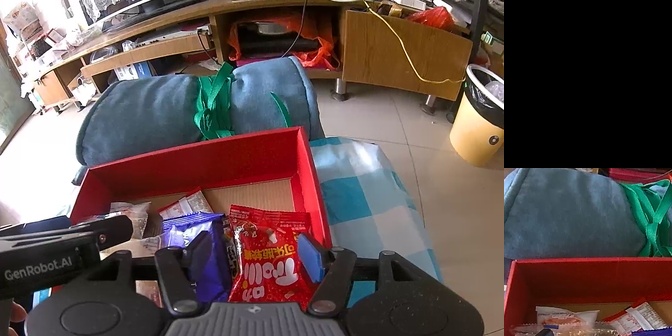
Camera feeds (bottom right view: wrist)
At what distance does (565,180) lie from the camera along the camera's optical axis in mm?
338

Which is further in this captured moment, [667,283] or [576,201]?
[576,201]

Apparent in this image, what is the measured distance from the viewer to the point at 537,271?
0.257m

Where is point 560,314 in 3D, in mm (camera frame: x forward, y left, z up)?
(257, 31, -69)

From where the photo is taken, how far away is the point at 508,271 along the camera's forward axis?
0.278 m

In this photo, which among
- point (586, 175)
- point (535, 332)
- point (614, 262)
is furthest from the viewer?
point (586, 175)

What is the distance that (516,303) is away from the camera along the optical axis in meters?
0.233

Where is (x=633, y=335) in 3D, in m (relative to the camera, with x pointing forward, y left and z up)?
(0.231, -0.046, -0.085)

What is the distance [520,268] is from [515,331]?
0.074 metres

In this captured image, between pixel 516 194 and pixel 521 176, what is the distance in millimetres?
45

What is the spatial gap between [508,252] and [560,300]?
3.41 inches

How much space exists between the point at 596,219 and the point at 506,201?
0.114 metres

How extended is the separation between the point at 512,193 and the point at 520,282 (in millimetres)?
110

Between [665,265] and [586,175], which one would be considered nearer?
[665,265]

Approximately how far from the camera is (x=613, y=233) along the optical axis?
0.297m

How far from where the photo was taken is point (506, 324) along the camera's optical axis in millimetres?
202

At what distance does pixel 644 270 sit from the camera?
0.260m

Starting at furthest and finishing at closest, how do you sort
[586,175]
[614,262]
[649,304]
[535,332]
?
[586,175], [649,304], [614,262], [535,332]

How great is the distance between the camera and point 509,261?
0.894 feet

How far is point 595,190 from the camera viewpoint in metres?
0.343

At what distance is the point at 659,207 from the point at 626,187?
0.285ft

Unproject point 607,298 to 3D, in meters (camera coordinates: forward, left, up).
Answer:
(0.288, -0.024, -0.057)

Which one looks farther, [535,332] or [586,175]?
[586,175]
